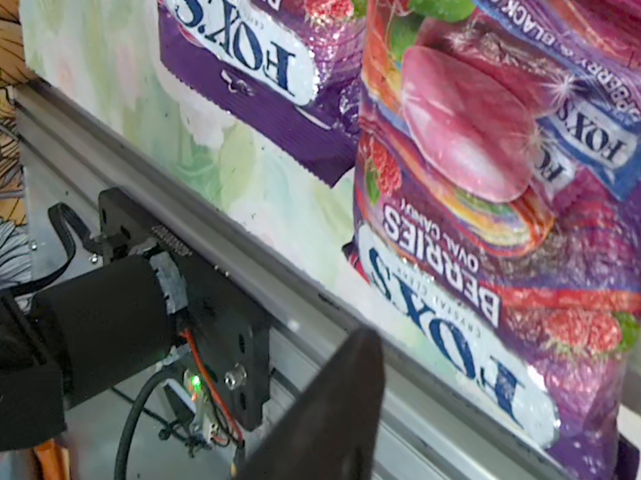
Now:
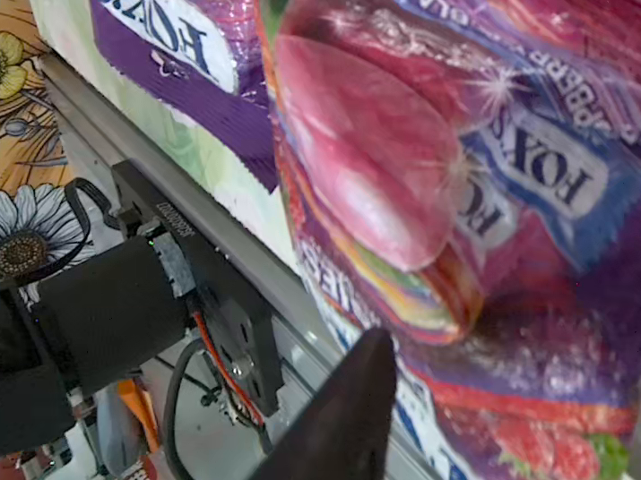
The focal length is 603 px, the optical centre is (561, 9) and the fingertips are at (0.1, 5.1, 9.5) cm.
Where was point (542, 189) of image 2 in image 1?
[591, 152]
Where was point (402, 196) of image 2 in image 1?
[499, 154]
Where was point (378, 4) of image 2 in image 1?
[489, 29]
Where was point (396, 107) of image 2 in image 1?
[494, 97]
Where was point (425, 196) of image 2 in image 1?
[513, 155]
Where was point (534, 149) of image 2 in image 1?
[588, 126]
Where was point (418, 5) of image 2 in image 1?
[520, 30]
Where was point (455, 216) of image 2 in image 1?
[533, 169]
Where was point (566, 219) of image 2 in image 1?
[609, 169]
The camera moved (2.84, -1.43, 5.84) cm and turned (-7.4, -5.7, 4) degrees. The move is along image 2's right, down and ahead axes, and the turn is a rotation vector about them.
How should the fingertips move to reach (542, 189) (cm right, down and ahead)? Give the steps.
In image 1: (591, 152)
Lens distortion: small
Corrected for the turn = (591, 152) rotated by (7.4, 5.7, -4) degrees = (658, 68)
Shift in y = 68 - 189 = -121 px
Pixels from centre = 68 - 9 = 59 px
Depth = (focal length * move down - pixels from centre * move ahead) / shift = (603 * (-1.43) - 59 * 5.84) / (-121) = (-862.29 - 344.56) / (-121) = -1206.85 / (-121) = 10.0 cm
Right of the camera ~ -0.3 cm
Down from the camera ~ 2.8 cm
From the fingertips = (right, down, depth) - fingertips = (-0.3, 2.8, 10.0) - (0.1, 5.1, 9.5) = (-0.4, -2.3, 0.5) cm
Is that point where the fingertips would close? no
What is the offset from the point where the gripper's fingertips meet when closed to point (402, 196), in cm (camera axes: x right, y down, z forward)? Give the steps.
In image 1: (499, 154)
Lens distortion: small
Corrected for the turn = (499, 154) rotated by (7.4, 5.7, -4) degrees = (567, 75)
Shift in x = 567 - 402 = 165 px
Pixels from centre = 567 - 561 = 6 px
Depth = (focal length * move right - pixels from centre * move ahead) / shift = (603 * 2.84 - 6 * 5.84) / 165 = (1712.52 - 35.04) / 165 = 1677.48 / 165 = 10.2 cm
Right of the camera ~ -2.7 cm
Down from the camera ~ 2.9 cm
From the fingertips = (right, down, depth) - fingertips = (-2.7, 2.9, 10.2) - (0.1, 5.1, 9.5) = (-2.8, -2.2, 0.7) cm
Is that point where the fingertips would close? no
